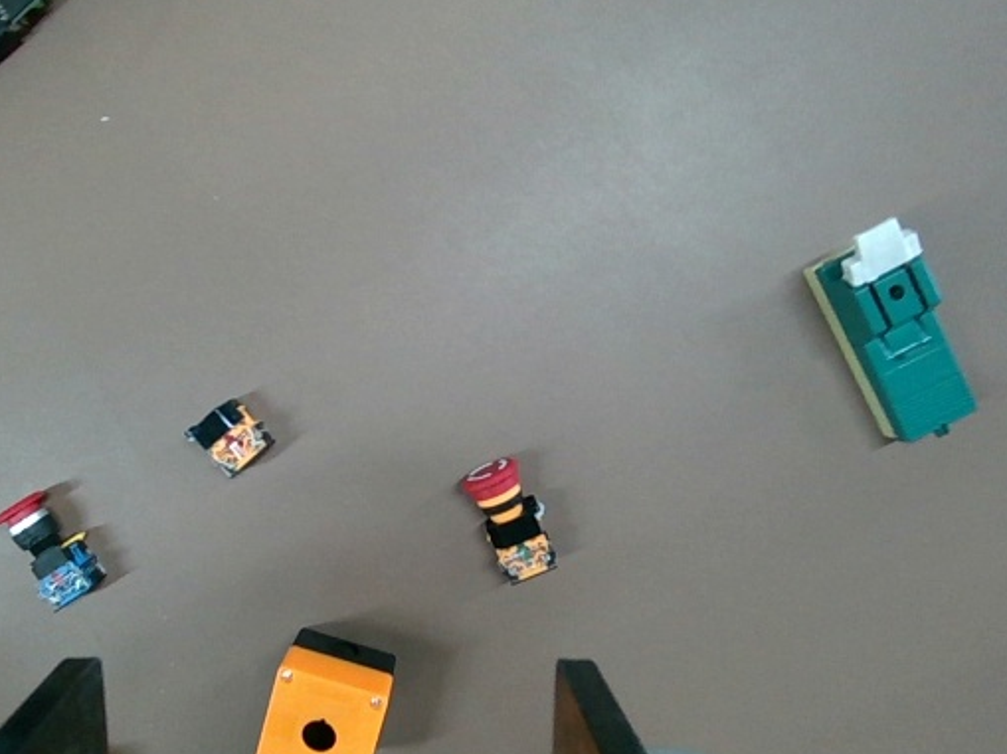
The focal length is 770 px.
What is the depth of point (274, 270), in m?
0.51
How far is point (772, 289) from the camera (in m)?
0.48
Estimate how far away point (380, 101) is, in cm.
48.5
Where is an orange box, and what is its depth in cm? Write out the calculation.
Position in the image: (333, 683)
Edge pixels: (271, 699), (380, 732)
Apparent size = √((380 - 271)² + (732 - 699)²) = 114 px
True size ≈ 7.2 cm
Distance = focal length · true size / apparent size = 770 · 7.2 / 114 = 48.6 cm
